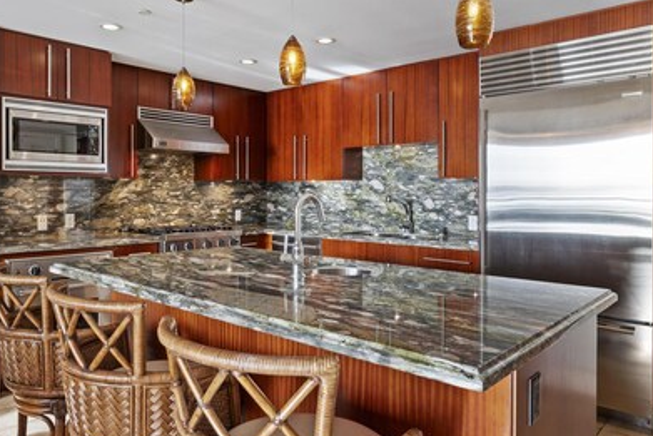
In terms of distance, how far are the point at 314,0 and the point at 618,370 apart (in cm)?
275

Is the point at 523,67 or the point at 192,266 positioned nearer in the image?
the point at 192,266

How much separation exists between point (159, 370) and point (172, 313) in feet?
1.03

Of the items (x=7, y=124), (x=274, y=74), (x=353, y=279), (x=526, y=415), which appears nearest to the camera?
(x=526, y=415)

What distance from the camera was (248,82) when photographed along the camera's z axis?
5.00 meters

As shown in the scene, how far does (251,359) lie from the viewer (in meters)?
1.00

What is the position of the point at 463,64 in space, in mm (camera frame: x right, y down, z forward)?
(1044, -1184, 4025)

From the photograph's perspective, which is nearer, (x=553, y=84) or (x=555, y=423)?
(x=555, y=423)

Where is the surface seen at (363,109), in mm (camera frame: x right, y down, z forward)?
(321, -978, 4668)

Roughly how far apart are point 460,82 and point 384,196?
1341mm

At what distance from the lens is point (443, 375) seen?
1.09m

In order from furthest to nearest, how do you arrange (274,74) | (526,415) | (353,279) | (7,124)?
(274,74)
(7,124)
(353,279)
(526,415)

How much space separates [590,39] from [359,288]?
7.91 ft

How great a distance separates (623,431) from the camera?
10.2ft

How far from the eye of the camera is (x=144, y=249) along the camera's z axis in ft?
13.2

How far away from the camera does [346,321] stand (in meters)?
1.38

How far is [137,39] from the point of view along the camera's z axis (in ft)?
11.7

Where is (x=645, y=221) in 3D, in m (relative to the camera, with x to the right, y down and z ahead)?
(1.80, 0.01, 3.07)

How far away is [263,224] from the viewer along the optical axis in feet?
19.3

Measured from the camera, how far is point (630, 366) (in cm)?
313

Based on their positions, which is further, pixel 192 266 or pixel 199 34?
pixel 199 34

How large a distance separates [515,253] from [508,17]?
1.50 meters

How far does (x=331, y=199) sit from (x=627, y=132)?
9.53ft
